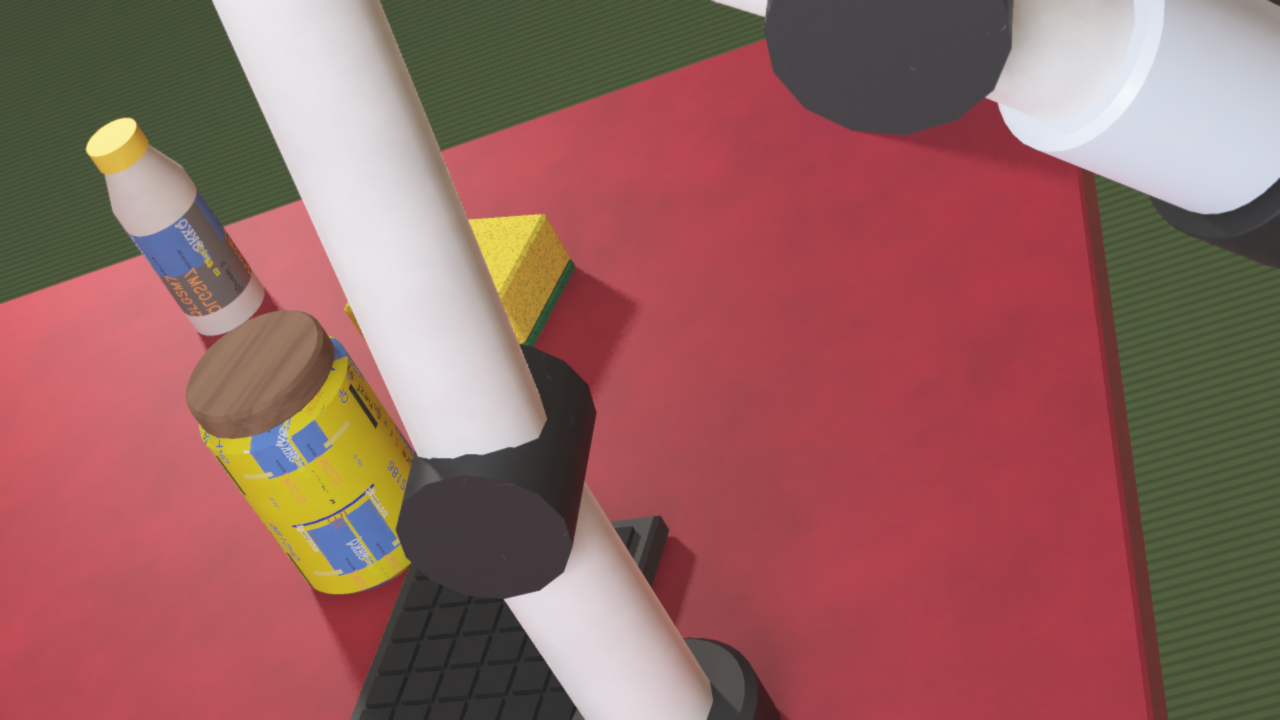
- Find the depth of the point at (226, 51).
- Approx. 3.62m.
- Find the depth of the jar located at (306, 447).
- Approx. 1.33m.
- Find the depth of the bottle located at (176, 230).
- Approx. 1.57m.
- Find the depth of the point at (336, 346).
- Approx. 1.36m.
- Find the depth of the point at (70, 243).
- Approx. 3.44m.
- Find the depth of the point at (706, 524).
- Approx. 1.32m.
- How far off is the point at (662, 587) from whoever took this picture?
- Approx. 1.30m.
- What's the straight distance from the jar located at (306, 447) over to the bottle located at (176, 230)?
- Approx. 0.28m.
